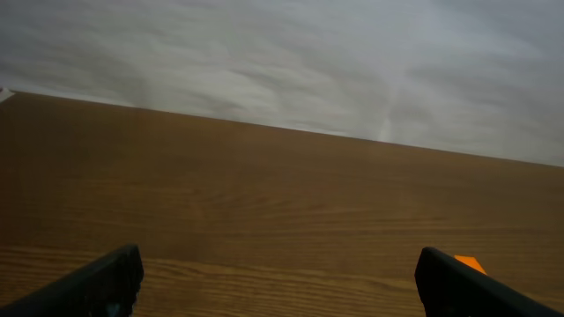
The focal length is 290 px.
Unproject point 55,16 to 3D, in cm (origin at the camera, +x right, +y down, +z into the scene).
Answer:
(-41.0, -26.7, 52.8)

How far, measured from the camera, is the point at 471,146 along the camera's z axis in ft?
2.226

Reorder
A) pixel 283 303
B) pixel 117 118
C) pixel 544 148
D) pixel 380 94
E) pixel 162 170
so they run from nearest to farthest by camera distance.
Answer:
pixel 283 303, pixel 162 170, pixel 117 118, pixel 380 94, pixel 544 148

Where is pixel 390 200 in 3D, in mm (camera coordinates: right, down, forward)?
(187, 67, 463)

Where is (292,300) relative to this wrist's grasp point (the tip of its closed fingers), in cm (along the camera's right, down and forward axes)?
(1.6, 10.4, 18.5)

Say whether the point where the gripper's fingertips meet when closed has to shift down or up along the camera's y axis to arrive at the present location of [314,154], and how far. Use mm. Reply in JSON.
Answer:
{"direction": "up", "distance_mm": 45}

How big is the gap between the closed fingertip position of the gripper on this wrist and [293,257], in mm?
246

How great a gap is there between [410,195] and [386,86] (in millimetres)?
249

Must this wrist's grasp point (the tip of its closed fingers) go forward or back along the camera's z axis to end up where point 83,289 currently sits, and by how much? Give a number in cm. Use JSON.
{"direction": "back", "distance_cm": 2.4}

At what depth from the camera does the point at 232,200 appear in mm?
402

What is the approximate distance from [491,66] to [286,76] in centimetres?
42.3

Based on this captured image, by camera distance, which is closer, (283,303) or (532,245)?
(283,303)

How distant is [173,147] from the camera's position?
502mm

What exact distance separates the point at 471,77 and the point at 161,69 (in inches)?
25.45

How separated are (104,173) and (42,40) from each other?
35.1 centimetres

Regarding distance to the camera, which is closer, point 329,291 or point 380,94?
point 329,291

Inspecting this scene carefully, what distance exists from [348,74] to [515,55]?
33.7 centimetres

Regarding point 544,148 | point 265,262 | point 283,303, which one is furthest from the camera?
point 544,148

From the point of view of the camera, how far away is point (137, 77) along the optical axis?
1.936 ft

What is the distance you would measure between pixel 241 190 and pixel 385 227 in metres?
0.212

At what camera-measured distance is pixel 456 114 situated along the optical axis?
0.637 meters

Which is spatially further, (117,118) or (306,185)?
(117,118)

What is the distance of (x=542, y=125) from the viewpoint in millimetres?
654

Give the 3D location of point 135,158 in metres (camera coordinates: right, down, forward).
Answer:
(-0.224, -0.001, 0.454)

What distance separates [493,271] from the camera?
35.7 cm

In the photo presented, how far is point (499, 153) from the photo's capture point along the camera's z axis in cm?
68.9

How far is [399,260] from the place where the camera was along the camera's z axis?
349 mm
